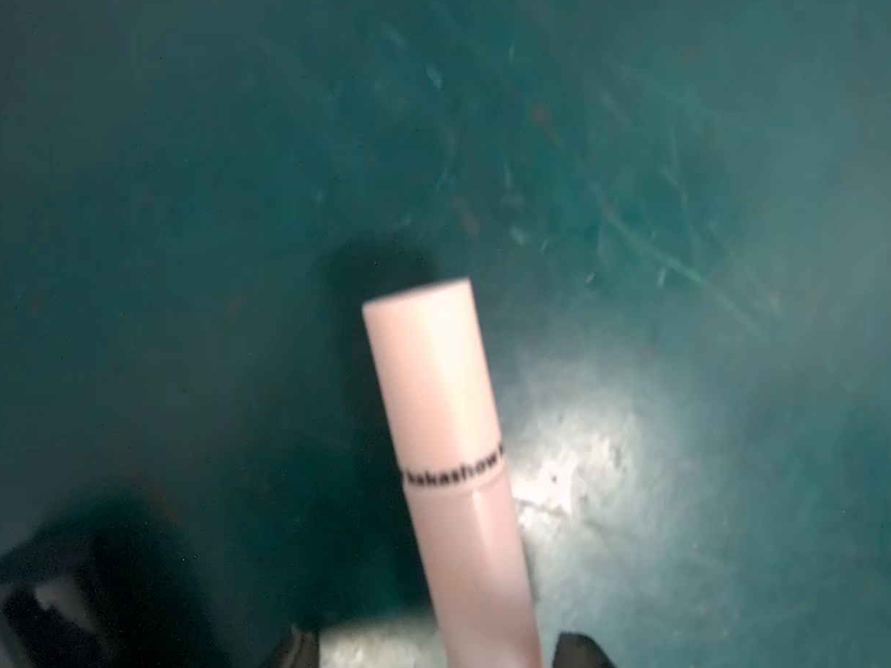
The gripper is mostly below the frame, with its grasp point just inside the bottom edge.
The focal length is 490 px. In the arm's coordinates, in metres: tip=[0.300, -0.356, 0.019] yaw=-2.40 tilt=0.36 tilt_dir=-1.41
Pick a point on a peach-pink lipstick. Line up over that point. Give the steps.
Peach-pink lipstick: pixel (449, 493)
Spot straight below the gripper: (437, 662)
Error right in the image: about 0.001 m
Error up in the image: about 0.036 m
Image right, in the arm's axes = (cos(yaw), sin(yaw)) = (cos(-2.40), sin(-2.40)) = (-0.737, -0.675)
Image up, in the arm's axes = (-sin(yaw), cos(yaw)) = (0.675, -0.737)
Move = error right * image right + error up * image up = 0.001 * (-0.737, -0.675) + 0.036 * (0.675, -0.737) = (0.024, -0.027) m
Target = tip + move = (0.300, -0.356) + (0.024, -0.027) = (0.324, -0.383) m
Distance to move = sqrt(0.024^2 + (-0.027)^2) = 0.036 m
Lined up before moving (within 0.02 m)? 0.036 >= 0.02, so no
